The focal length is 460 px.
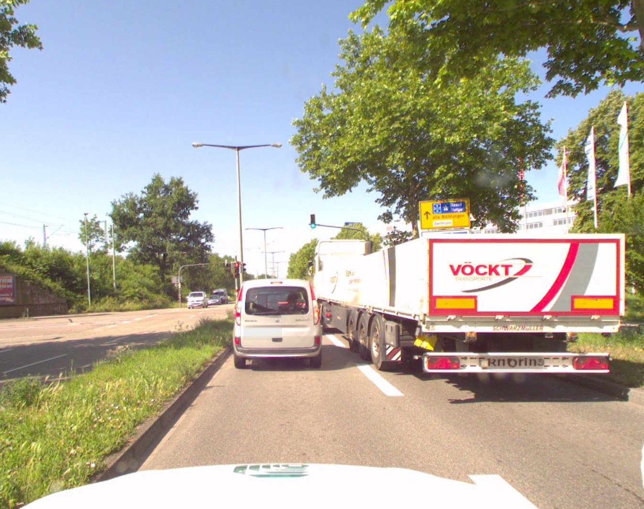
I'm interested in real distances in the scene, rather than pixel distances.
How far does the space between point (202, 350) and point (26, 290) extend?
132 feet

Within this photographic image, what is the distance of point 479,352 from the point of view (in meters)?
9.49

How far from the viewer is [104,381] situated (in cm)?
612

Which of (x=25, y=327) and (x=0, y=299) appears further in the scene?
(x=0, y=299)

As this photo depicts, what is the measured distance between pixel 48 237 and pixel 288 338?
79226 millimetres

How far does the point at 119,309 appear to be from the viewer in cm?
4683

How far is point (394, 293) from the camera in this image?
7.43m

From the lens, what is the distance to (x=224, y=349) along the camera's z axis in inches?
425

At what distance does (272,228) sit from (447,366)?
191 feet

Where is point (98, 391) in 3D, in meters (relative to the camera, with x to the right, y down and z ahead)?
(-2.84, 1.70, 5.44)

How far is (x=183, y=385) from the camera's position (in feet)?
21.1

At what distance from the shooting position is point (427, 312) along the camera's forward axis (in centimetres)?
608

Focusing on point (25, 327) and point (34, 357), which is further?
point (25, 327)

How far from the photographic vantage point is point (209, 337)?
38.2 ft

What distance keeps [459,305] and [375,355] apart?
132 inches

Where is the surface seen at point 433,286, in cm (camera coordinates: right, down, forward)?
(142, 43, 630)

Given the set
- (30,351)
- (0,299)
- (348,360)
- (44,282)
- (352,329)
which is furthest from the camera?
(44,282)

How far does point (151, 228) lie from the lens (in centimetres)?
7111

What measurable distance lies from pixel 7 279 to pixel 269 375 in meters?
42.4

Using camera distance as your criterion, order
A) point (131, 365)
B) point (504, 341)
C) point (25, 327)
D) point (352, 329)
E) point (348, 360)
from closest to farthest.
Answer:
point (131, 365), point (504, 341), point (348, 360), point (352, 329), point (25, 327)

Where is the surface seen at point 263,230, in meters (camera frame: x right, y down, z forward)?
(-8.36, -3.20, 63.42)

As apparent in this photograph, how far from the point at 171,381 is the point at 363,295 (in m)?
4.75

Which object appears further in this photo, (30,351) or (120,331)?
(120,331)
